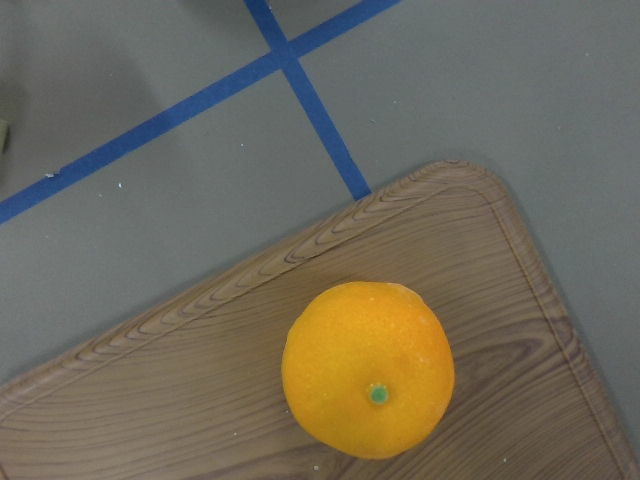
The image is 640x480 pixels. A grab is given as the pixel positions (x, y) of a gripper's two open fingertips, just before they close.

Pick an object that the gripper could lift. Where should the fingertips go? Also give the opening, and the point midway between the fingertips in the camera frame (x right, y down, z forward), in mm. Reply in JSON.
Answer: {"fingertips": [[270, 404], [453, 316]], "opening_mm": 90, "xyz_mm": [19, 52, 206]}

